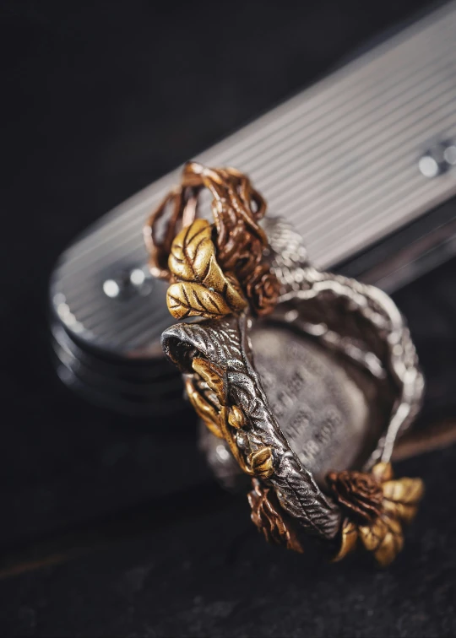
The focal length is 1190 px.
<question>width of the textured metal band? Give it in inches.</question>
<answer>~0.9 inches.</answer>
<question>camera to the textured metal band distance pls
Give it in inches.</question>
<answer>~4.7 inches.</answer>
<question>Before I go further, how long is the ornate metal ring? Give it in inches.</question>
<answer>~1.6 inches.</answer>
